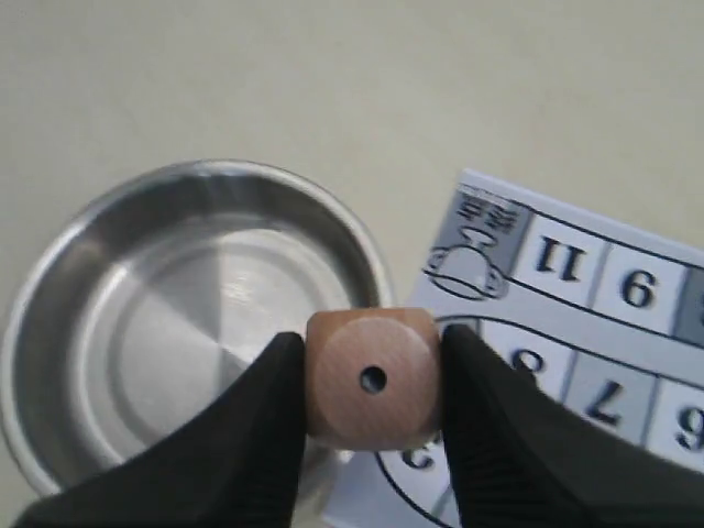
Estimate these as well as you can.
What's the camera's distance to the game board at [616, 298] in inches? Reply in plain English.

That's 12.2 inches.

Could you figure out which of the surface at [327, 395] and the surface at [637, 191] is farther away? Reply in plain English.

The surface at [637, 191] is further.

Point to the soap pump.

I don't see any soap pump in this image.

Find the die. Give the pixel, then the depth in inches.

[373, 380], 4.0 inches

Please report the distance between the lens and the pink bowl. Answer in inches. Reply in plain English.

I can't tell, because I don't see any pink bowl.

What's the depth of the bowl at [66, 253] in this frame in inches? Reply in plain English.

Roughly 10.5 inches from the viewpoint.

